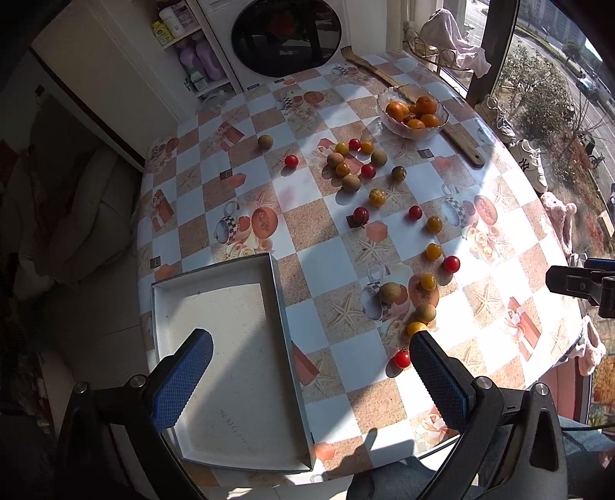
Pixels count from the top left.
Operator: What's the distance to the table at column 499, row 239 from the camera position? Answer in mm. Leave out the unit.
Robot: 273
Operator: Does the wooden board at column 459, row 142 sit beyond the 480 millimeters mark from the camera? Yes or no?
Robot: no
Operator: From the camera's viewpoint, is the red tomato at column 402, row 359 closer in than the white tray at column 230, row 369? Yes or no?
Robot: yes
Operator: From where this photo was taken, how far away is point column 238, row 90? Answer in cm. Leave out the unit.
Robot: 96.0
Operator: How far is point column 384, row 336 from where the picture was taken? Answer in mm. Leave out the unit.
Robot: 276
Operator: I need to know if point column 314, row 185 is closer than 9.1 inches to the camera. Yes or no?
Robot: no
